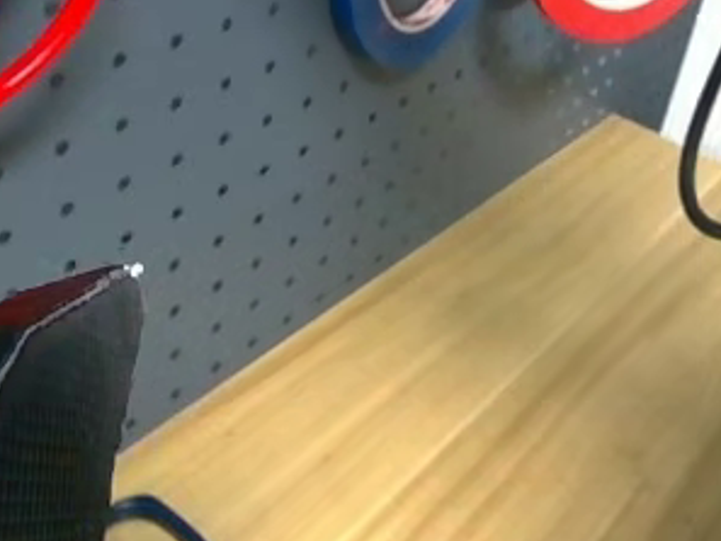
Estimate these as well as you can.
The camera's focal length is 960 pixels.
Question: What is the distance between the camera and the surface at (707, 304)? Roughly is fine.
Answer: I'd estimate 21 in.

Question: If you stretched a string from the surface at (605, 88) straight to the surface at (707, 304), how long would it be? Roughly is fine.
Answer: approx 8 in

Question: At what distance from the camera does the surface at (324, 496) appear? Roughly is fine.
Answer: Looks like 16 in.

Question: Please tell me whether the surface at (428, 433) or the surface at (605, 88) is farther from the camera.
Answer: I think the surface at (605, 88).

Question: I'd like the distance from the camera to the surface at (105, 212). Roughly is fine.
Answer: It's roughly 13 in from the lens.

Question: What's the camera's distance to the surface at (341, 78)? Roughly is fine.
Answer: Depth: 16 in.

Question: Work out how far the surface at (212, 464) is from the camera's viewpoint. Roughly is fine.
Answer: It's roughly 16 in from the lens.

